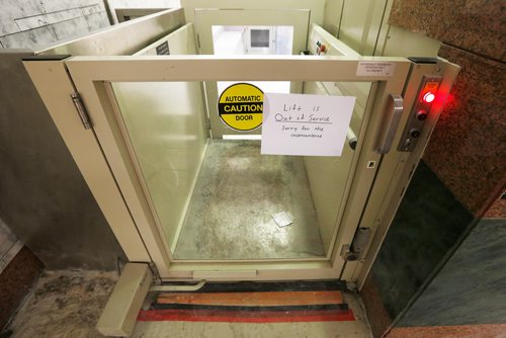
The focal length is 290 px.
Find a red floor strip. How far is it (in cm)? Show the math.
Pixel: (245, 316)
Endpoints: (140, 316), (354, 318)
Apparent span = √((354 − 140)² + (318 − 316)²) = 214 px
Actual span ≈ 105.8 cm
Depth = focal length × actual span ÷ apparent span = 290 × 105.8 ÷ 214 = 143.4 cm
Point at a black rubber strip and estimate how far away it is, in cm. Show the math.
Pixel: (271, 285)
Endpoints: (168, 283), (344, 285)
Apparent span = √((344 − 168)² + (285 − 283)²) = 176 px
Actual span ≈ 93.4 cm
Depth = focal length × actual span ÷ apparent span = 290 × 93.4 ÷ 176 = 153.9 cm
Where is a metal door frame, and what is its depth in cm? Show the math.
Pixel: (198, 71)
Endpoints: (59, 129), (377, 162)
Apparent span = √((377 − 59)² + (162 − 129)²) = 320 px
Actual span ≈ 104.9 cm
Depth = focal length × actual span ÷ apparent span = 290 × 104.9 ÷ 320 = 95.1 cm
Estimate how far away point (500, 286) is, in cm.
102.0
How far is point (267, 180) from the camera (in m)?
2.156
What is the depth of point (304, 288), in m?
1.536
